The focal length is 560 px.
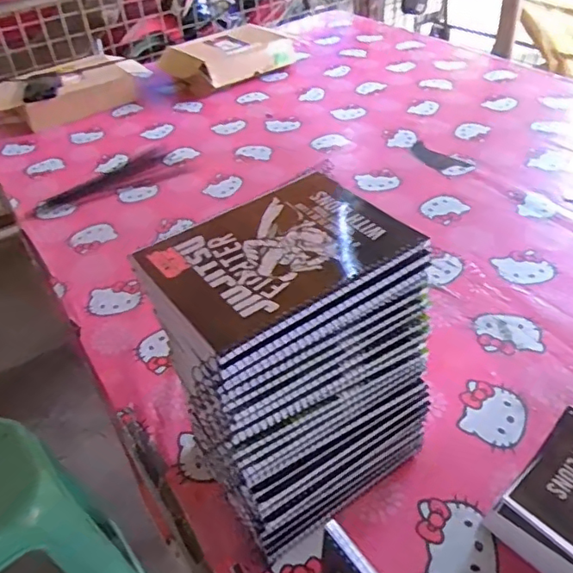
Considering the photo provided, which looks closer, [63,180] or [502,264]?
[502,264]

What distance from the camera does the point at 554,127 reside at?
1.144m

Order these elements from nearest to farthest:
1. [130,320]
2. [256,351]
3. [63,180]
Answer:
[256,351] → [130,320] → [63,180]

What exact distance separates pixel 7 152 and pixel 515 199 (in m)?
1.082

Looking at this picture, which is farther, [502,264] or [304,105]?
[304,105]

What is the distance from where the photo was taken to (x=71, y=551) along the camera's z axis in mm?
1025

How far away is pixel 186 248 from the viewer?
458 millimetres

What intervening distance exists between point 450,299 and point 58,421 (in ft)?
4.334

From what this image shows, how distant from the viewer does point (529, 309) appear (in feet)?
2.508

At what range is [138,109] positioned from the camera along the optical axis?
136.5 cm

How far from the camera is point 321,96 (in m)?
1.337

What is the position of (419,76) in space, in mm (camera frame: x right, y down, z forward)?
(330, -523, 1365)

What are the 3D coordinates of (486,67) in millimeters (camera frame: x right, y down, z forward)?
(523, -573, 1437)

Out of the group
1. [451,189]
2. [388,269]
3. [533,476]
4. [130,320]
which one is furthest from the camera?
[451,189]

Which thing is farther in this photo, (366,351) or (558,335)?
(558,335)

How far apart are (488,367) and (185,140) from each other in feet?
2.744

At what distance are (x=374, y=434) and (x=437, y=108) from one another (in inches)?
36.49

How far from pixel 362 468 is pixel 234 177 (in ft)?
2.178

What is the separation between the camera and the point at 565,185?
0.979 metres

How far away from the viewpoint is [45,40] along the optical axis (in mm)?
1492

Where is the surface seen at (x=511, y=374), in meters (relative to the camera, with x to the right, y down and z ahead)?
(0.269, 0.104, 0.677)

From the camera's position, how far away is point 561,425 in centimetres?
55.7

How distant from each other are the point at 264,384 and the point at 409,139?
0.852 m
